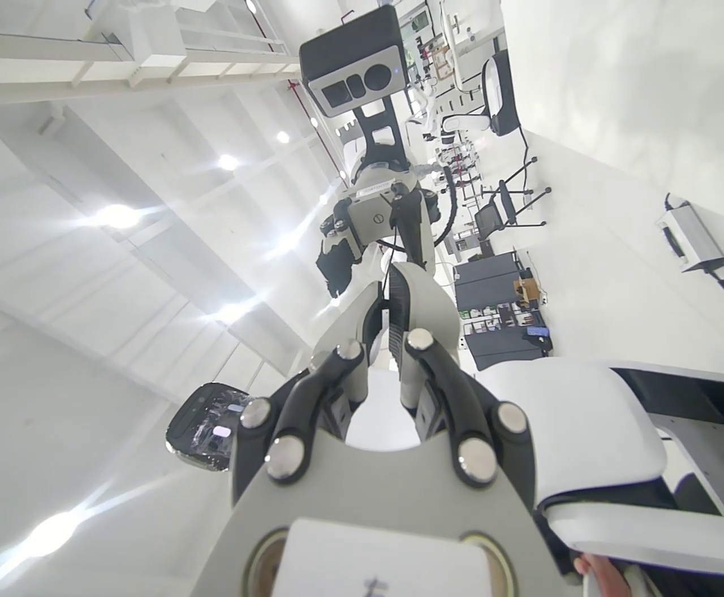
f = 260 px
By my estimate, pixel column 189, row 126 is 4.28 meters from the camera.
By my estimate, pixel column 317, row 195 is 6.73 meters from the camera.
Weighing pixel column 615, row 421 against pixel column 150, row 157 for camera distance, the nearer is pixel column 615, row 421.
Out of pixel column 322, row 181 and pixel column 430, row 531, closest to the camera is pixel column 430, row 531.
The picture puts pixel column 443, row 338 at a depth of 0.10 meters.
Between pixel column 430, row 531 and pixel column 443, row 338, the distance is 0.06 meters.
